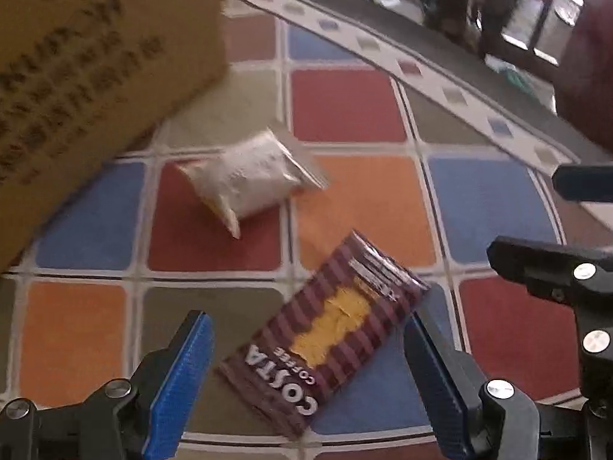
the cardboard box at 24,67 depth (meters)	0.110
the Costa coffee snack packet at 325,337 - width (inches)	1.7
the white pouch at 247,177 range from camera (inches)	6.4
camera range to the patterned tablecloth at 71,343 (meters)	0.150
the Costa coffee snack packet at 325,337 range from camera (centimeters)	15.0
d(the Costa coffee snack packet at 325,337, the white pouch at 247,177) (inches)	3.0
